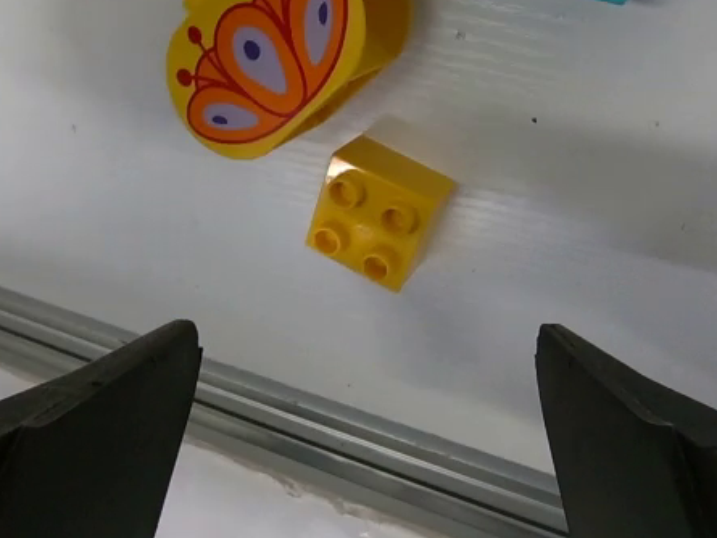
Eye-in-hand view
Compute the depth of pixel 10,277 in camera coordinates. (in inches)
Roughly 11.4 inches
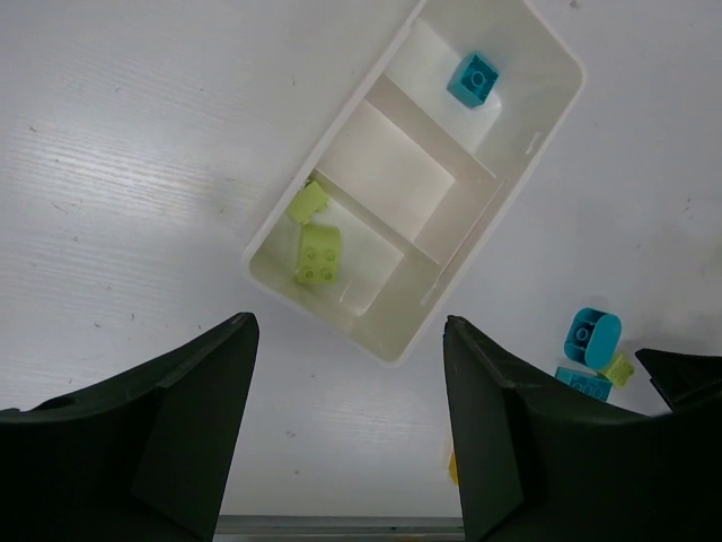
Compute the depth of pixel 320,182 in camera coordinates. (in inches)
Roughly 13.3 inches
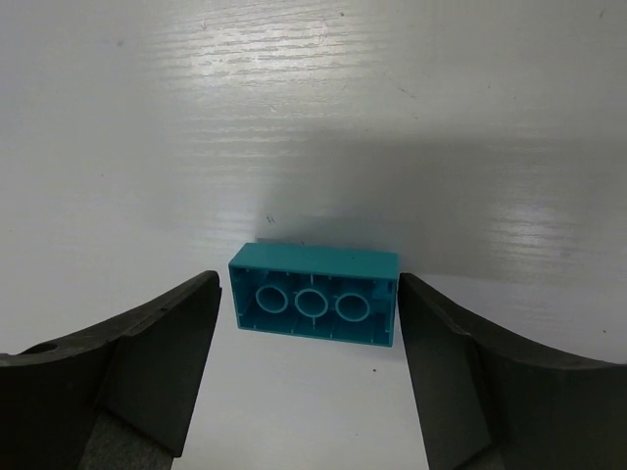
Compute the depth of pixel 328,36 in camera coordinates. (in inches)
Roughly 4.9 inches
